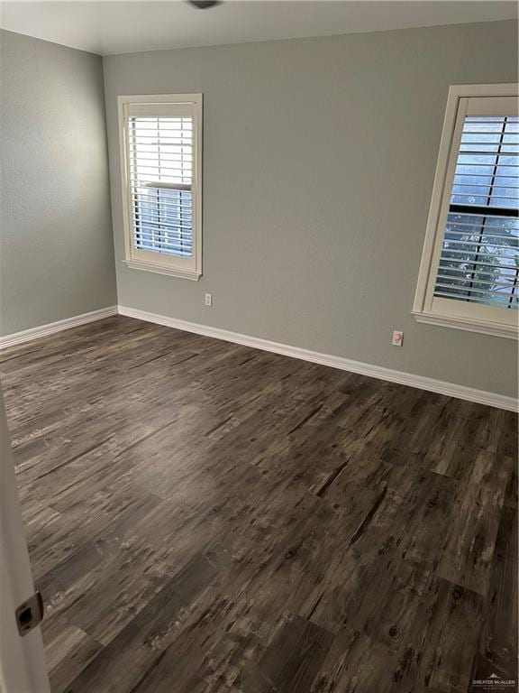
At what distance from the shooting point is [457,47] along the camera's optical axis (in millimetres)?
2961

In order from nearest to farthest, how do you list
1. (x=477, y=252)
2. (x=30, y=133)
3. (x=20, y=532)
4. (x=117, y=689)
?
1. (x=20, y=532)
2. (x=117, y=689)
3. (x=477, y=252)
4. (x=30, y=133)

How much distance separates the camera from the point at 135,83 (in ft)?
13.9

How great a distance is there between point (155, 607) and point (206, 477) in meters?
0.81

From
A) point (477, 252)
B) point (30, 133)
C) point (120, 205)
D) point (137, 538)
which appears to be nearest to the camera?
point (137, 538)

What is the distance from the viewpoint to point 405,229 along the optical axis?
3.43 meters

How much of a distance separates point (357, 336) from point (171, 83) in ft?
8.91

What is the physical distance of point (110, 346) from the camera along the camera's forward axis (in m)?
4.23

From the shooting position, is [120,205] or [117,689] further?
[120,205]

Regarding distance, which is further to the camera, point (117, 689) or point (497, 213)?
point (497, 213)

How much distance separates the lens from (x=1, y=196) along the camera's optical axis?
382 cm

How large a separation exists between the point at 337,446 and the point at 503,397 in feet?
4.69

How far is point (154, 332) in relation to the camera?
4641 mm

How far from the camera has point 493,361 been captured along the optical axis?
133 inches

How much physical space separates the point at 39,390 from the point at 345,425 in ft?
7.22

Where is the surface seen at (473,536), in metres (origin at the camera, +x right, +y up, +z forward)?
(1.01, -0.89, 2.19)

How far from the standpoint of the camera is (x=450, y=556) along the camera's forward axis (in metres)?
2.06

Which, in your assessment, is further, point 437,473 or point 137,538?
point 437,473

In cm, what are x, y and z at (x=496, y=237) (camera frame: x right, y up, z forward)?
(158, 73, 311)

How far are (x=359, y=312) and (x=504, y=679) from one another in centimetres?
262

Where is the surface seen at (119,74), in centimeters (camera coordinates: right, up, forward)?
(-130, 251, 429)

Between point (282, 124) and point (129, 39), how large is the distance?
4.66ft

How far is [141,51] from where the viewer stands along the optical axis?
13.5 feet
